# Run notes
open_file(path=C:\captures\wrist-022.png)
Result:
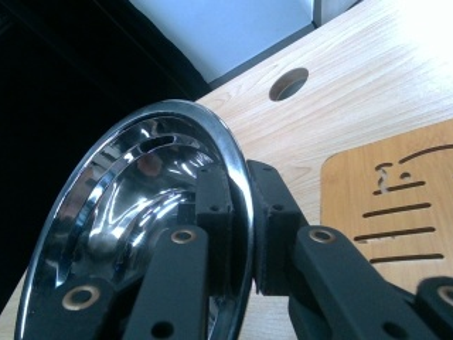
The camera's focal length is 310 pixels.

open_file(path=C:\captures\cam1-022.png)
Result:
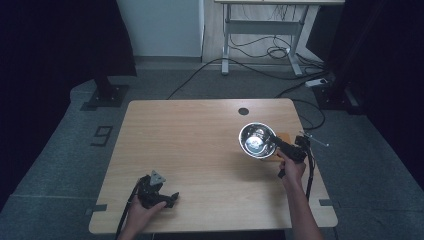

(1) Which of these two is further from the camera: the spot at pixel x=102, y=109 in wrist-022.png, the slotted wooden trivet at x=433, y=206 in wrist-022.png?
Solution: spot at pixel x=102, y=109 in wrist-022.png
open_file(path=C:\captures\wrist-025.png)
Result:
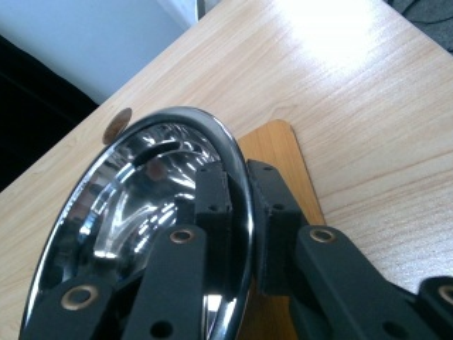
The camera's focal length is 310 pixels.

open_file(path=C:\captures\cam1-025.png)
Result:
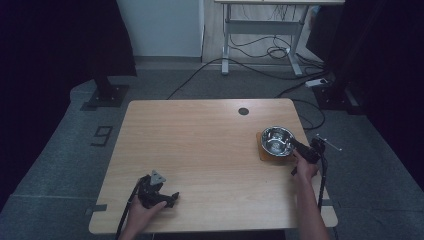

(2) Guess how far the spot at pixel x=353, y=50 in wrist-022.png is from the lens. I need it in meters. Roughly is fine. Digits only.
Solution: 0.31
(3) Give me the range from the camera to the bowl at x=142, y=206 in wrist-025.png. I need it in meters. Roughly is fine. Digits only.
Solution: 0.18
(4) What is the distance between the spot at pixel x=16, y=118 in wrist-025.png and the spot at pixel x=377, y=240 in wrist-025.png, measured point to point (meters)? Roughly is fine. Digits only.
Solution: 1.57
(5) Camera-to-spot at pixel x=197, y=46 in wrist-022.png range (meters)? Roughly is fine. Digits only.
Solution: 1.83
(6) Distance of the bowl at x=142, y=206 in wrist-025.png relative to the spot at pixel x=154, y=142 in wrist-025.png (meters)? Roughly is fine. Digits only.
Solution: 0.04
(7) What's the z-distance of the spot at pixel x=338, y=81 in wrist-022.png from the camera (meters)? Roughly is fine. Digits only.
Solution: 0.29
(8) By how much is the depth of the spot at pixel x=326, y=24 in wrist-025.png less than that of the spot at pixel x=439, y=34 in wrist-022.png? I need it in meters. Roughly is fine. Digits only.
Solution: 0.04
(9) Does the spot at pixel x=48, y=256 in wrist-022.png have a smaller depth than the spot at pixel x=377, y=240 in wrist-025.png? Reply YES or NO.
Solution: NO
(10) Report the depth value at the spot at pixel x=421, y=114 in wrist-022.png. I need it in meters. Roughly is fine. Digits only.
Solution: 0.22
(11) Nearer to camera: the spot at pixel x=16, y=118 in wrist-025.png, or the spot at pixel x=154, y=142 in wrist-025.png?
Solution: spot at pixel x=154, y=142 in wrist-025.png
